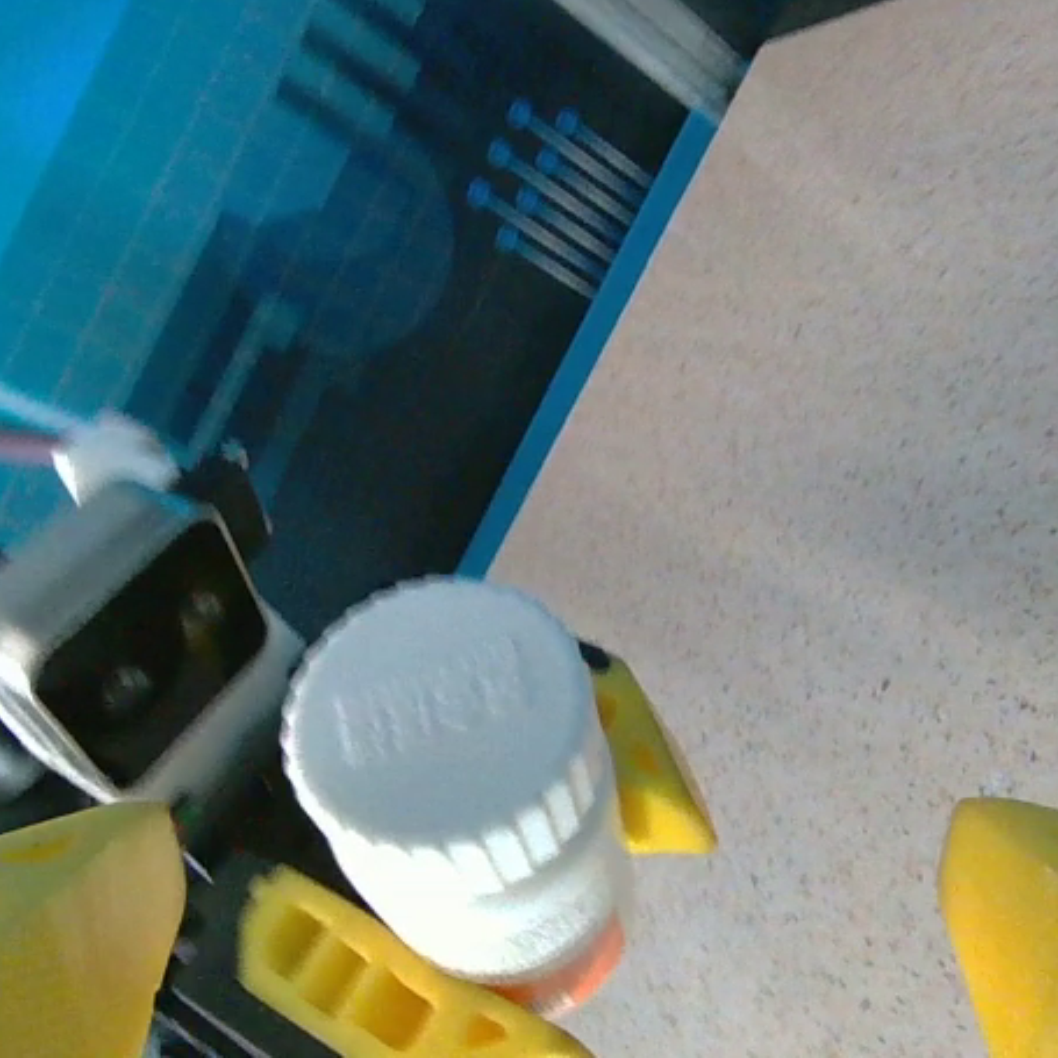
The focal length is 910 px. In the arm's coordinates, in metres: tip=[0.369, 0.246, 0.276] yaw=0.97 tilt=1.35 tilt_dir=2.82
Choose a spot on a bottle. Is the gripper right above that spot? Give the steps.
Bottle: at (449, 747)
Spot straight below the gripper: right of the image
Gap right in the image ≈ -0.020 m
Gap up in the image ≈ 0.019 m
Image right, in the arm's axes = (cos(yaw), sin(yaw)) = (cos(0.97), sin(0.97)) = (0.565, 0.825)
Image up, in the arm's axes = (-sin(yaw), cos(yaw)) = (-0.825, 0.565)
Move = gap right × image right + gap up × image up = -0.020 × (0.565, 0.825) + 0.019 × (-0.825, 0.565) = (-0.027, -0.006) m
Goal = tip + move = (0.369, 0.246) + (-0.027, -0.006) = (0.342, 0.240) m
Distance to move = √((-0.027)² + (-0.006)²) = 0.028 m
Lined up (within 0.02 m)? 0.028 ≥ 0.02, so no
